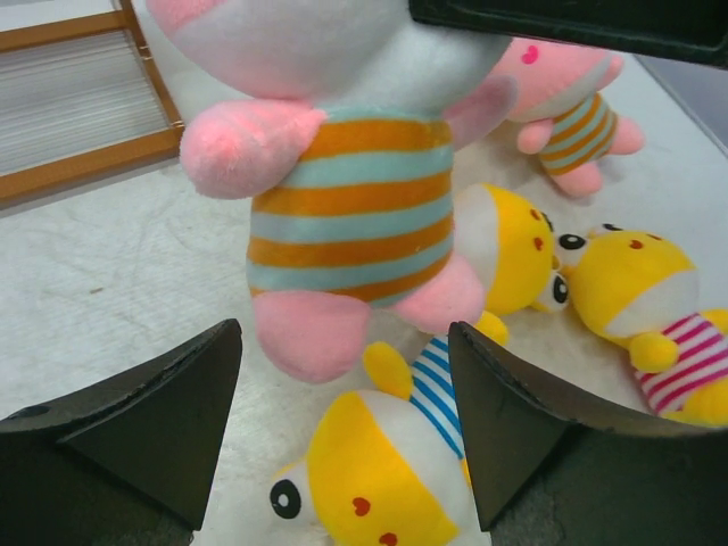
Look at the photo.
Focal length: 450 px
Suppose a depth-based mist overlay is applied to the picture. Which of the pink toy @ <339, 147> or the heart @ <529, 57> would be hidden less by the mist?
the pink toy
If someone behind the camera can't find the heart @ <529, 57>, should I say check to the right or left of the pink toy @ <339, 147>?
right
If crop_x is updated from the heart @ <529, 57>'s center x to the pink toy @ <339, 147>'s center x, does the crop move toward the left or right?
left
